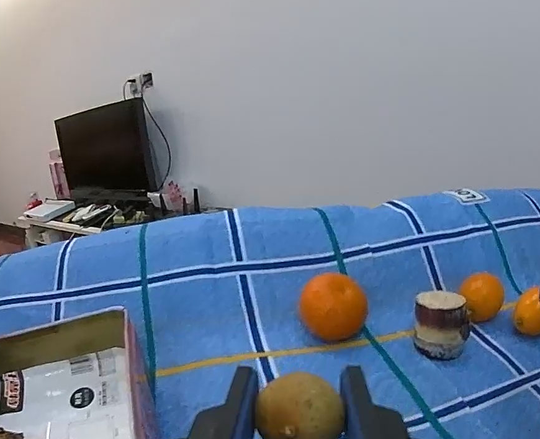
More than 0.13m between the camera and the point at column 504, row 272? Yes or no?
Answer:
Yes
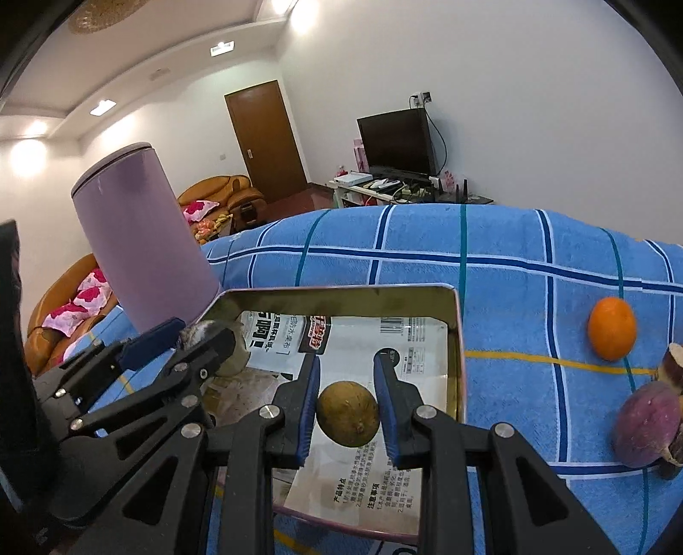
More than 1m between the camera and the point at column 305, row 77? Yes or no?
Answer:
Yes
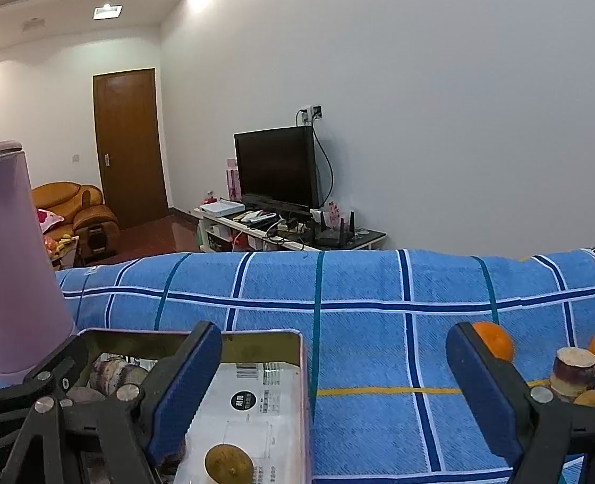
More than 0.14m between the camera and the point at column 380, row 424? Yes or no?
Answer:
Yes
